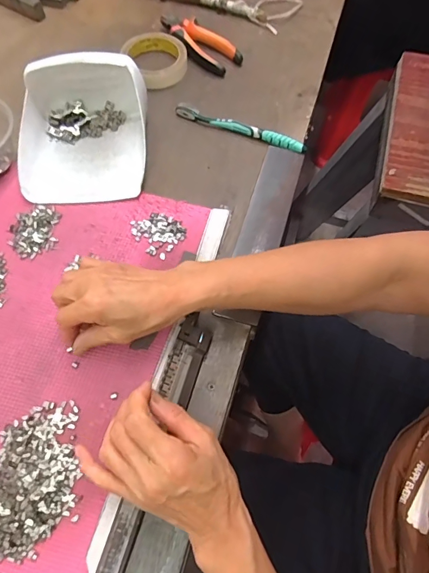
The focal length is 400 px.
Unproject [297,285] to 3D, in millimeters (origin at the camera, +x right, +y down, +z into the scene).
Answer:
(76, -1, 366)

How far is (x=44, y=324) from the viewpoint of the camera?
0.421 m

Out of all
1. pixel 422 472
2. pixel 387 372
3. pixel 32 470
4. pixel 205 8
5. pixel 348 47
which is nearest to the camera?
pixel 32 470

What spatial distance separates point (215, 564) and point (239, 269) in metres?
0.237

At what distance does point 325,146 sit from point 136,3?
97.8 centimetres

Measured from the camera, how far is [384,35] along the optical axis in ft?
3.573

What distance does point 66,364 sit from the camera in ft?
1.316

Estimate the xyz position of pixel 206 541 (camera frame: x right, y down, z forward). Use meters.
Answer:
(-0.006, 0.195, 0.307)

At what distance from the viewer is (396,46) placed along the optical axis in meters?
1.119

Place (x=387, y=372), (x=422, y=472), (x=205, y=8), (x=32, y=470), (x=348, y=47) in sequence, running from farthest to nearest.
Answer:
(x=348, y=47) → (x=205, y=8) → (x=387, y=372) → (x=422, y=472) → (x=32, y=470)

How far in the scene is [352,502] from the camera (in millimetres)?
520

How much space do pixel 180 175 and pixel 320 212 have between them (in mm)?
690

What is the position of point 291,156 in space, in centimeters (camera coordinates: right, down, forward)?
(10.0, -16.9, 52.3)

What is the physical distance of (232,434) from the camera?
968mm

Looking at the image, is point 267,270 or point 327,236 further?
point 327,236

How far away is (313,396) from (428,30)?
1054 mm

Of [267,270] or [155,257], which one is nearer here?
[267,270]

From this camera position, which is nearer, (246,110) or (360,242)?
(360,242)

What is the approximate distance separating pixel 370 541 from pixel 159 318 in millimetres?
329

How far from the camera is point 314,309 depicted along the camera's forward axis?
15.44 inches

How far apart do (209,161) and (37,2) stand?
0.417m

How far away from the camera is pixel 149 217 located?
0.473 m

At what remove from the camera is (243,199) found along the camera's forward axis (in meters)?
0.493
